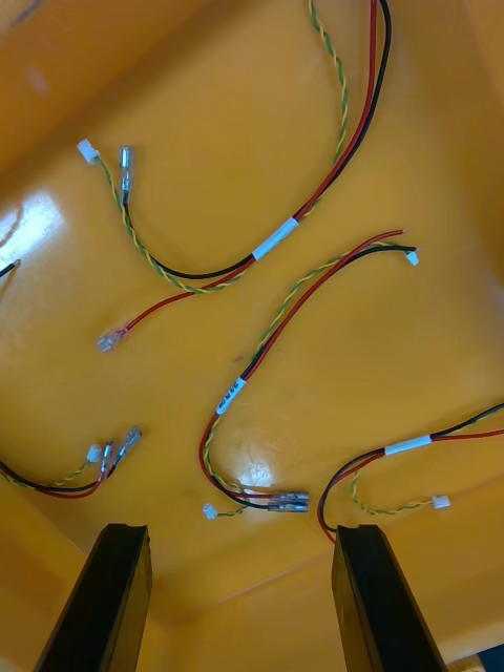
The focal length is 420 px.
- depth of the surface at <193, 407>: 212 mm.
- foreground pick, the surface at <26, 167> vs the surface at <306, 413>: The surface at <26, 167>.
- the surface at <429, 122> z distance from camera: 163 mm.
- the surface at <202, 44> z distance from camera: 151 mm.
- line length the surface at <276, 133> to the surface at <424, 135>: 59 mm.
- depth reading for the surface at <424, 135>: 164 mm.
